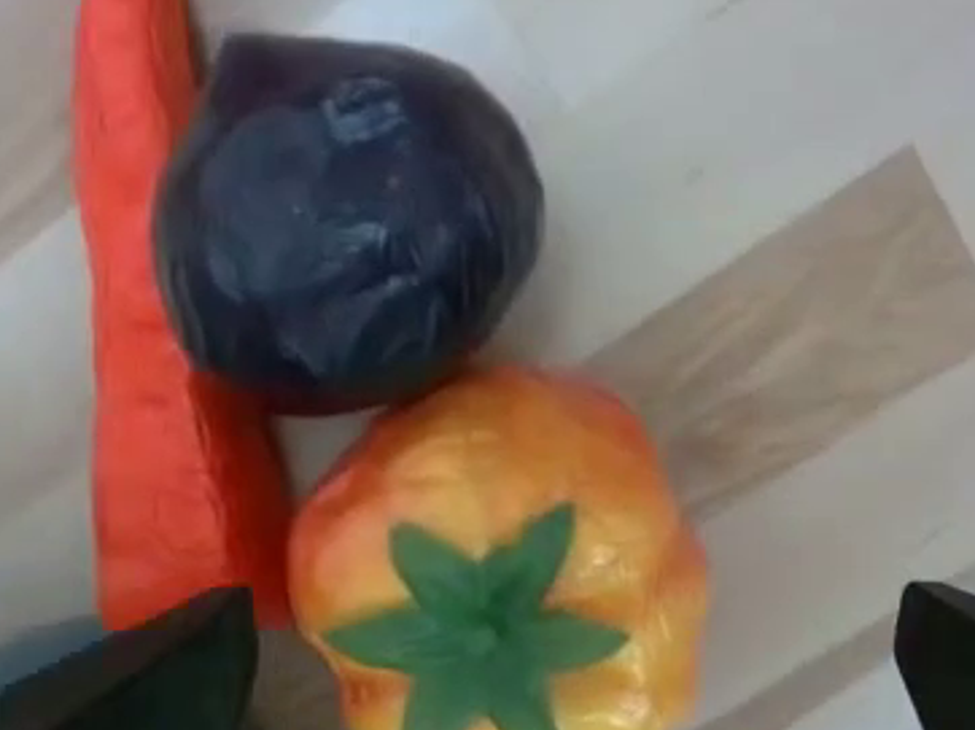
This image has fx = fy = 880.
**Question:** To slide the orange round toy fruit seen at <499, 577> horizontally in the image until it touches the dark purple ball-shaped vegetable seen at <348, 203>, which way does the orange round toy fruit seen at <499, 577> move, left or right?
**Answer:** left

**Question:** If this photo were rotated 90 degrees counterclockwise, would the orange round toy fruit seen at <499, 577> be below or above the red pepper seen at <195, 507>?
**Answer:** above

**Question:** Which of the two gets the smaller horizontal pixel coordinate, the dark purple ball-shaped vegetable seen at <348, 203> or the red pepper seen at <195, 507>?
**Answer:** the red pepper

